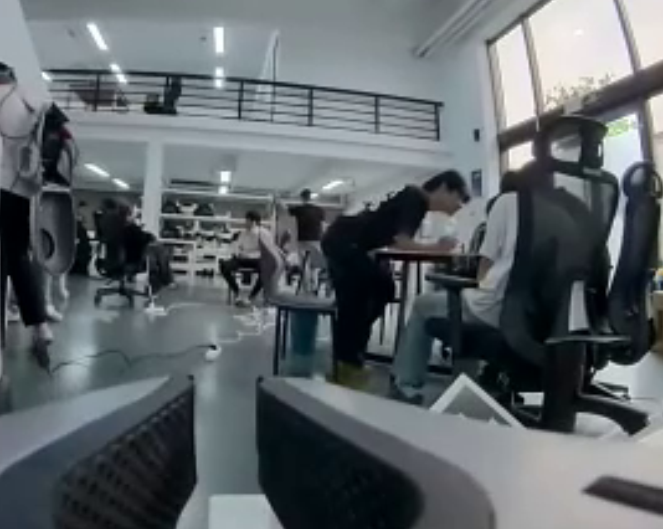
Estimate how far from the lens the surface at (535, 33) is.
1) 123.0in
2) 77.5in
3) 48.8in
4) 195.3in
4
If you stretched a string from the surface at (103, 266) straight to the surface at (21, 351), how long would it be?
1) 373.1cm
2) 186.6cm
2
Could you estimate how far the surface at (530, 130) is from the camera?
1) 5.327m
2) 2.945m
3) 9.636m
1
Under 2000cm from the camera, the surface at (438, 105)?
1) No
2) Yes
2
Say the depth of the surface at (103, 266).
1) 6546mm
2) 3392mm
2
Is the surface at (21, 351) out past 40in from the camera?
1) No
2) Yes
2
